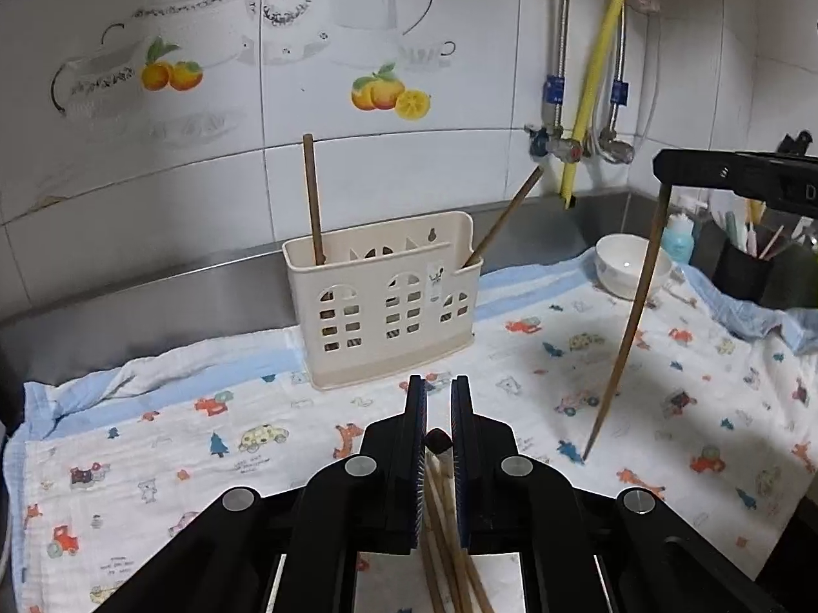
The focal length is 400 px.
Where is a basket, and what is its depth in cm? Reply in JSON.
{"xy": [390, 302], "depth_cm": 37.2}
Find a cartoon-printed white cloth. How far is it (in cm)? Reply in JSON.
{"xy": [717, 421], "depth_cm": 34.7}
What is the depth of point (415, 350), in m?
0.42
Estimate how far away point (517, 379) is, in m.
0.41
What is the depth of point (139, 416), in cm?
31.6
